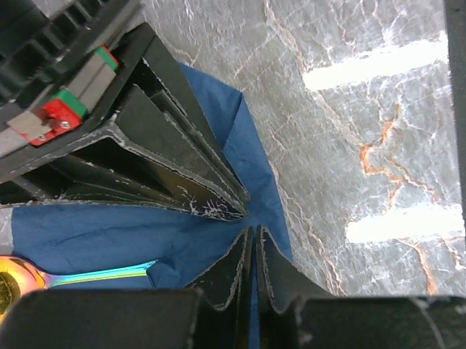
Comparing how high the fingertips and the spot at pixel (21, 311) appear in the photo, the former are higher.
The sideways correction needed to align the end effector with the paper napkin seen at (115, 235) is 7.7 cm left.
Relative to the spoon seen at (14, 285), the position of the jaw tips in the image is higher.
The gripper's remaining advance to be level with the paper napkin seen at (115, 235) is 1.4 cm.
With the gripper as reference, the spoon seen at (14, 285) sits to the left.
